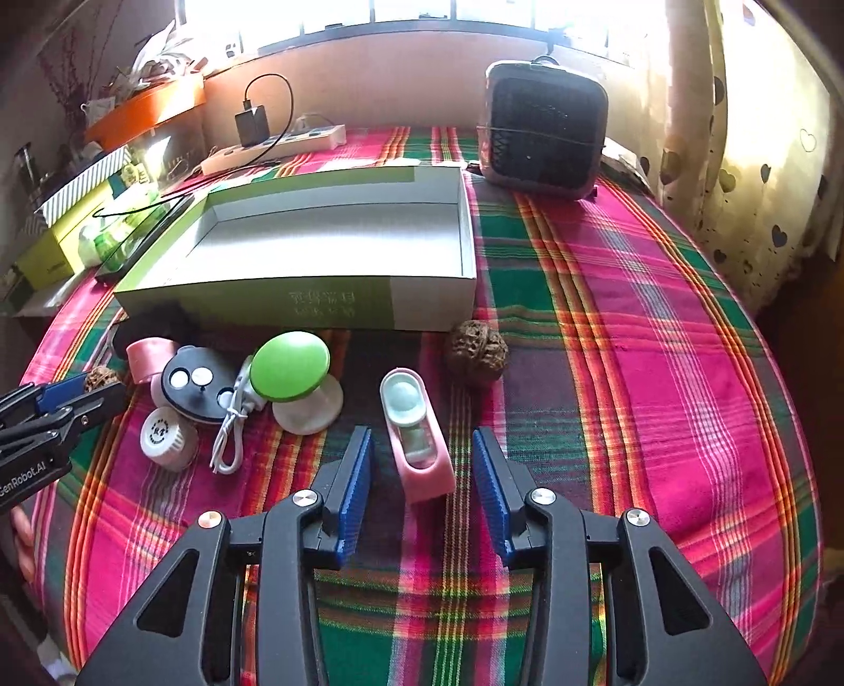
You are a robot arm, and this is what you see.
Measured from the camera, the farther of the small heater at (543, 130) and the small pink clip at (420, 451) is the small heater.
To grasp the small pink clip at (420, 451), the gripper must open about 1.7 centimeters.
The power strip at (320, 139) sits 38.0 centimeters from the camera.
